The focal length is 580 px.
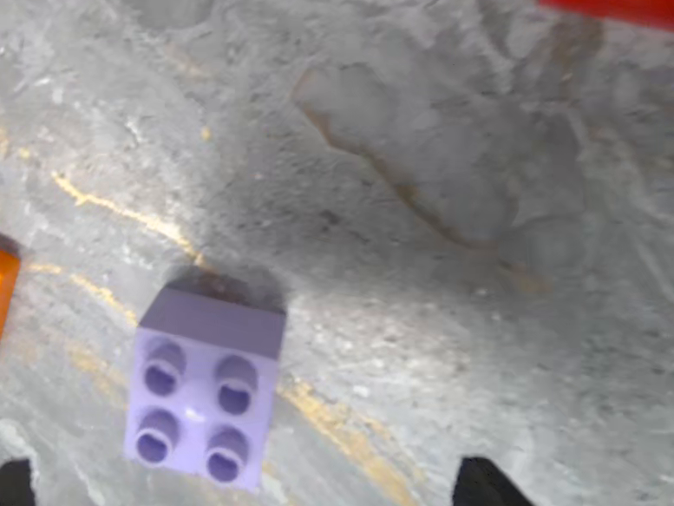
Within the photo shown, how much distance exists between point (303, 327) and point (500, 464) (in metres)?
0.06

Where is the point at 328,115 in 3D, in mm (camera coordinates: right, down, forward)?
(-3, -29, 128)

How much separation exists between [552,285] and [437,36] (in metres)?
0.06

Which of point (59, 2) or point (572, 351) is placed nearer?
point (59, 2)

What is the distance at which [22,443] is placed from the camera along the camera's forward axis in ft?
0.53

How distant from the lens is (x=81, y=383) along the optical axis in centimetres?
15.3

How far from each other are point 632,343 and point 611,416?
1.7 centimetres

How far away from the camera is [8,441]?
0.527 feet

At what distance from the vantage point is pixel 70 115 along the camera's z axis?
0.13 meters

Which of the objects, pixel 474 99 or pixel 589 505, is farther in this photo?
pixel 589 505

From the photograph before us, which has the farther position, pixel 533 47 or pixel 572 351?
pixel 572 351

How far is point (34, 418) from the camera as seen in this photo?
158 mm

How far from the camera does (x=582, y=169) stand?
0.433 feet

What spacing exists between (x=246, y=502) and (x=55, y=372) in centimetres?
6.0

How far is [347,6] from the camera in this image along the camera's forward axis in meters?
0.12

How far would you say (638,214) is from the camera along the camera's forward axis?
13.5 centimetres

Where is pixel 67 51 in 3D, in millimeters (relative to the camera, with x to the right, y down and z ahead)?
(-63, -44, 124)

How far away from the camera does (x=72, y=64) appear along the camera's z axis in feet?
0.41

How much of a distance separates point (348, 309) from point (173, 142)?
56 mm

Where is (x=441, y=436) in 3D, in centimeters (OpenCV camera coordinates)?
(2.4, 4.0, 15.5)
